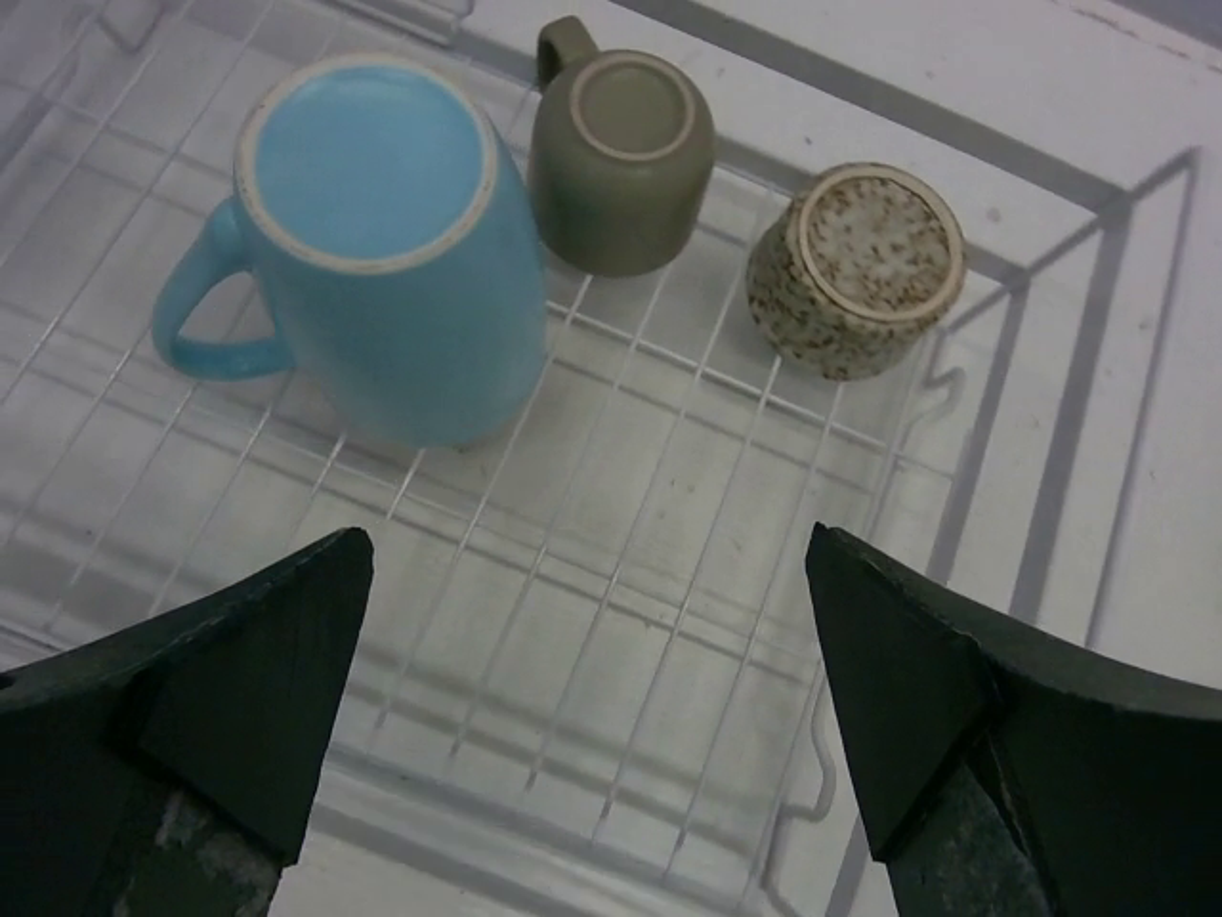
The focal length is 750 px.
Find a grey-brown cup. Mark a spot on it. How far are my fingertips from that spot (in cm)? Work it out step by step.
Where the fingertips would meet: pixel (581, 587), depth ≈ 14.8 cm
Grey-brown cup: pixel (621, 144), depth ≈ 23.0 cm
Ahead = object depth - fingertip depth = 23.0 - 14.8 = 8.2 cm
Right of the fingertips ≈ 0.8 cm
Down from the fingertips ≈ -12.4 cm
Total distance = sqrt(ahead^2 + right^2 + down^2) = sqrt(8.2^2 + 0.8^2 + (-12.4)^2) = 14.9 cm
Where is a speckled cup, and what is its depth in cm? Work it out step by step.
Pixel: (860, 266)
Edges: (779, 350), (933, 190)
Size in pixels = sqrt((933 - 779)^2 + (350 - 190)^2) = 222 px
Actual size ≈ 7.5 cm
Depth = focal length * actual size / size in pixels = 750 * 7.5 / 222 = 25.3 cm
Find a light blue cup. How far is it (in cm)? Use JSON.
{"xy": [379, 224], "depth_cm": 16.0}
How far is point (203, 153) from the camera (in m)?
0.32
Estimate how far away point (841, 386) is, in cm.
32.7
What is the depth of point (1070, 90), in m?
0.39
